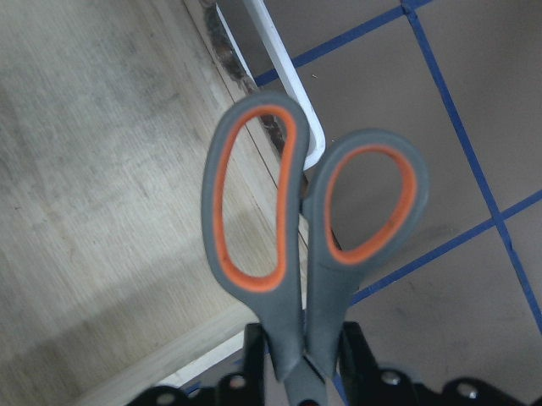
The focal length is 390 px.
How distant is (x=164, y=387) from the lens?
106 mm

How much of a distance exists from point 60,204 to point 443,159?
1.170 ft

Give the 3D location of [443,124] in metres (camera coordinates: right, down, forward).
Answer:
(0.177, -0.083, 0.407)

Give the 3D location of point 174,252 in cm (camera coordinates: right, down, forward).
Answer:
(-6.7, 3.3, 27.3)

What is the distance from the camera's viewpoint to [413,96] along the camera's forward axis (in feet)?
1.309

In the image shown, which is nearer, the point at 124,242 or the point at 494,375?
the point at 124,242

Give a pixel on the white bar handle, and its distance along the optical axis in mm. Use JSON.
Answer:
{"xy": [298, 90], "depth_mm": 253}

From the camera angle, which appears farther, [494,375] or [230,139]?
[494,375]

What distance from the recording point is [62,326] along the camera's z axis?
0.844 feet

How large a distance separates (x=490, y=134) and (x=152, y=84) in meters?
0.347

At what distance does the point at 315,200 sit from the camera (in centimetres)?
13.6

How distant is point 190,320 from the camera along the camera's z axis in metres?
0.277

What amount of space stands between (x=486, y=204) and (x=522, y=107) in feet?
0.356

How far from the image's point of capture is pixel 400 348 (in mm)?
433

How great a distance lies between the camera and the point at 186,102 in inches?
10.61

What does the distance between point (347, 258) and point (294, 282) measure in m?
0.021

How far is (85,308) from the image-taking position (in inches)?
10.24

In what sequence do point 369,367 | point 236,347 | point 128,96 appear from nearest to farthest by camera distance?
point 369,367 → point 236,347 → point 128,96

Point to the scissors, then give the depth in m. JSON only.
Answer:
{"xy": [292, 229], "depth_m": 0.137}
